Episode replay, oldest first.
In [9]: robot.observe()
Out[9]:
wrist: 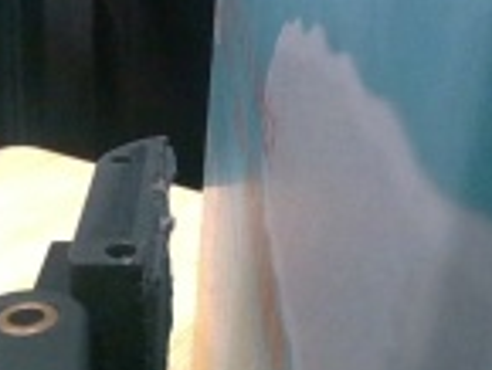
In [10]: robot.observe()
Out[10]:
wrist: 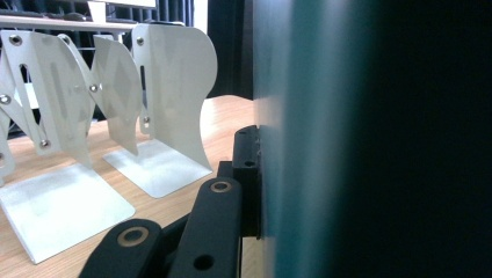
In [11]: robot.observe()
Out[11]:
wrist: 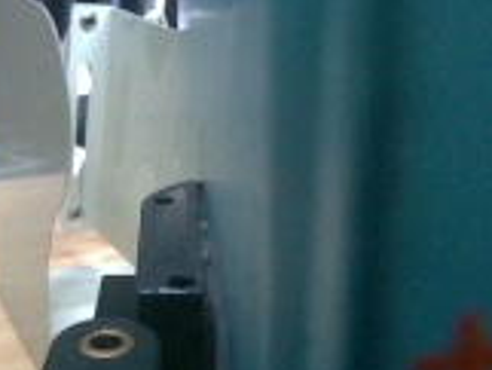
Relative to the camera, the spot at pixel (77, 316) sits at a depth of thirty-five centimetres.
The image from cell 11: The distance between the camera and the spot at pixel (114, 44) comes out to thirty-six centimetres.
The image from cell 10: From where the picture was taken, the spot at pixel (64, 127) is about twenty-eight centimetres away.
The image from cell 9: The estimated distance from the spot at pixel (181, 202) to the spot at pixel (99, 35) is one hundred twelve centimetres.
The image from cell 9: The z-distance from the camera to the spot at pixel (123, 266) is eight centimetres.
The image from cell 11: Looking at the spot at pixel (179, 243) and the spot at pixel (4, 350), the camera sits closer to the spot at pixel (179, 243).
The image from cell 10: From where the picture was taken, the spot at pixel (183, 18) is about two hundred twenty-four centimetres away.
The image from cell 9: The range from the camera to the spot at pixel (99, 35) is one hundred sixty centimetres.
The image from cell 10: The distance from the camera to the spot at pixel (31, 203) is twenty-five centimetres.
